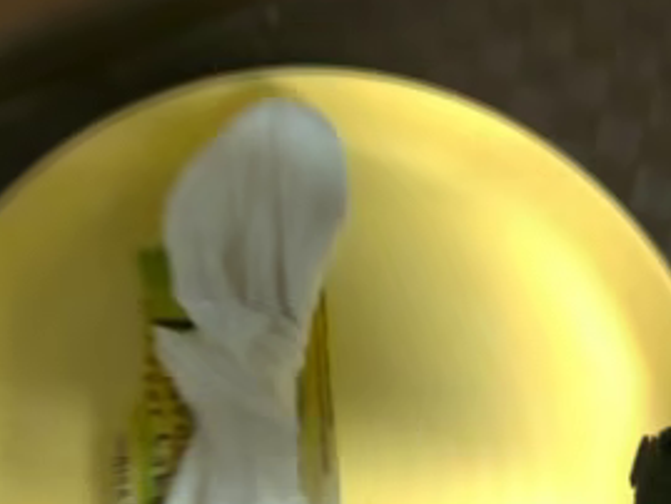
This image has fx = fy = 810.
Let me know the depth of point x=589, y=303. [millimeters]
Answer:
201
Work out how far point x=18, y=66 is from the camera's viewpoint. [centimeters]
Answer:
21.4
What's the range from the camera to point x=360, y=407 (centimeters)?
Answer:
20.0
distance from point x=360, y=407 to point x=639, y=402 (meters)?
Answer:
0.066
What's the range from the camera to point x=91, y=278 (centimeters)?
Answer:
19.5
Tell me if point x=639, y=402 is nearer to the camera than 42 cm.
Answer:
Yes.
